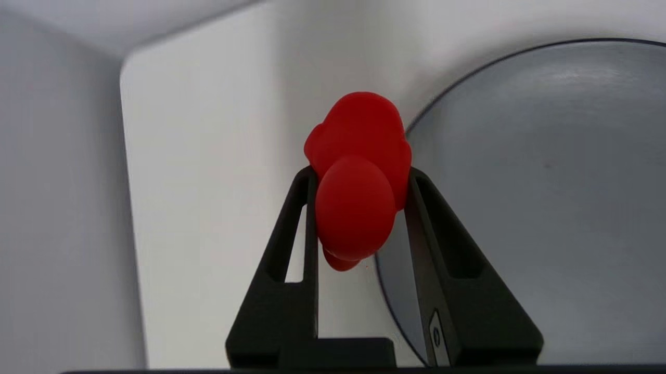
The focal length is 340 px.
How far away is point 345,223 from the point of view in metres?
0.10

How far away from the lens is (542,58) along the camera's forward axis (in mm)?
197

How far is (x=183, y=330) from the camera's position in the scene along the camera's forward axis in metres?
0.29

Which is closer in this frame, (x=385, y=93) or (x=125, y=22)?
(x=385, y=93)

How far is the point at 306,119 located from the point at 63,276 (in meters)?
0.23

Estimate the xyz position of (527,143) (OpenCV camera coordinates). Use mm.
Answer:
(119, -30, 209)

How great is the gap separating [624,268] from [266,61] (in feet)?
0.94

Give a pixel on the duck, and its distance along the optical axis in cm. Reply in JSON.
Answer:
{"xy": [359, 181], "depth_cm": 9.6}

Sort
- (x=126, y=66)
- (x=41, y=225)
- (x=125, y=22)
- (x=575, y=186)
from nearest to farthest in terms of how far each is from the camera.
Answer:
(x=575, y=186) → (x=41, y=225) → (x=125, y=22) → (x=126, y=66)

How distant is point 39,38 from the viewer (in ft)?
0.92

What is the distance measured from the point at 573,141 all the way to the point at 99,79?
0.40 metres

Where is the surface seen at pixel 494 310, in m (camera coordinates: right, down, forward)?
(0.031, 0.024, 0.067)

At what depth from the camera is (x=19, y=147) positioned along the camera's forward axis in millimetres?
248

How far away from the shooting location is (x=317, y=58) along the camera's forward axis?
0.870 ft

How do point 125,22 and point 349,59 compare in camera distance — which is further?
point 125,22

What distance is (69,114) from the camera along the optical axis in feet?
0.95

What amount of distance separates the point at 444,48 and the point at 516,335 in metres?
0.22

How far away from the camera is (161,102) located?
312mm
